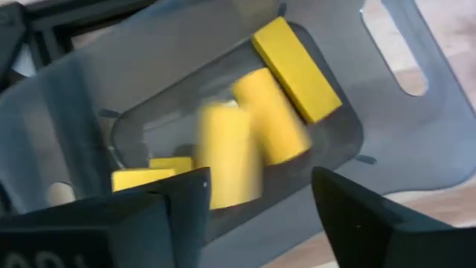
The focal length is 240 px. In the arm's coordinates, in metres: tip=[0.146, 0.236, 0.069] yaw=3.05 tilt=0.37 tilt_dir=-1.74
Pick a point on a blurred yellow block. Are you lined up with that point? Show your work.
Blurred yellow block: at (227, 152)
Going straight down, the gripper lands at: (254, 168)
Offset right in the image ≈ -0.017 m
Offset up in the image ≈ 0.011 m
Image right, in the arm's axes = (cos(yaw), sin(yaw)) = (cos(3.05), sin(3.05)) = (-0.996, 0.091)
Image up, in the arm's axes = (-sin(yaw), cos(yaw)) = (-0.091, -0.996)
Move = offset right · image right + offset up · image up = -0.017 · (-0.996, 0.091) + 0.011 · (-0.091, -0.996) = (0.016, -0.013) m
New position = tip + move = (0.146, 0.236) + (0.016, -0.013) = (0.162, 0.223) m
Distance to move = √(0.016² + (-0.013)²) = 0.021 m
Lined up (within 0.02 m)? 0.021 ≥ 0.02, so no
